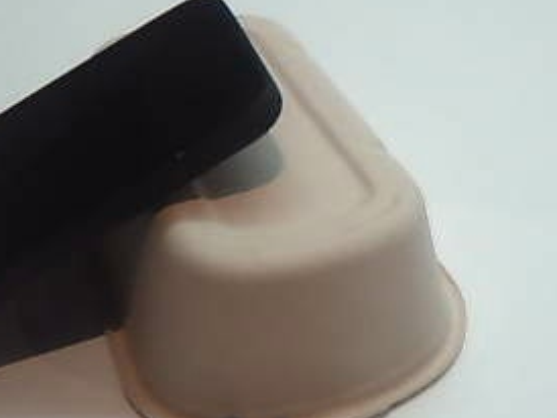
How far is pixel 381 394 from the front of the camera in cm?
28.5

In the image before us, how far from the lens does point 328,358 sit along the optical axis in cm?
27.3

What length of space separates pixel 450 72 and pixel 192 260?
0.22m

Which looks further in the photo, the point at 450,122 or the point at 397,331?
the point at 450,122

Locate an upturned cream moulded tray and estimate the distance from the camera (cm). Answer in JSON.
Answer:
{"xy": [289, 266], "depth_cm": 26.0}

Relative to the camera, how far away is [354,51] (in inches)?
17.79

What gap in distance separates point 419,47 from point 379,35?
23 mm

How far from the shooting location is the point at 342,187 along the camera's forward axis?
28.4 cm

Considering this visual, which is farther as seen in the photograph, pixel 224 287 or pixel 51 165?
pixel 51 165

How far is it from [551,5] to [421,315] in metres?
0.27

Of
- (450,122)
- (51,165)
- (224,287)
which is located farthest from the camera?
(450,122)

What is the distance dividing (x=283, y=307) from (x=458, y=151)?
0.15 metres

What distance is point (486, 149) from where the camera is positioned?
0.39 meters

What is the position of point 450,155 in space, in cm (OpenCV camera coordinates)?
(7.2, -2.2, 38.3)

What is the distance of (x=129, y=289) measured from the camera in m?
0.30

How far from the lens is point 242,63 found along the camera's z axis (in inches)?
11.34

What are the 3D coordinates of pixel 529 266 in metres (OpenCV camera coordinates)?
(0.090, 0.021, 0.330)

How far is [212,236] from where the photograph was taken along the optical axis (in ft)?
0.88
